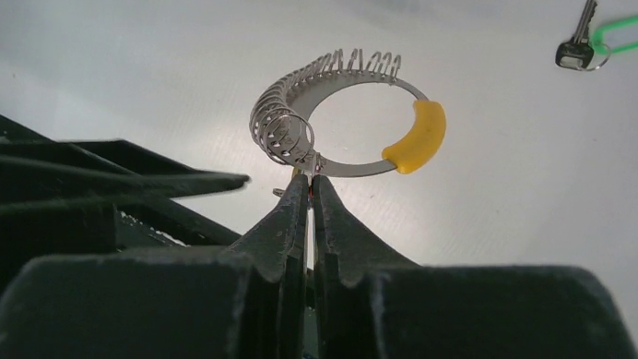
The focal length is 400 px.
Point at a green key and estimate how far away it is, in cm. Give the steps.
Location: (628, 33)
Opposite edges: (623, 18), (631, 48)
Size in pixels = sqrt((631 - 623)**2 + (48 - 18)**2) = 31 px
Actual size ~ 2.3 cm
Distance = focal length * actual size / size in pixels = 400 * 2.3 / 31 = 29.7 cm
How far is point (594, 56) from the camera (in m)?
0.30
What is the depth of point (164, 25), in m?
0.36
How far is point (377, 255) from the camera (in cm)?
7.8
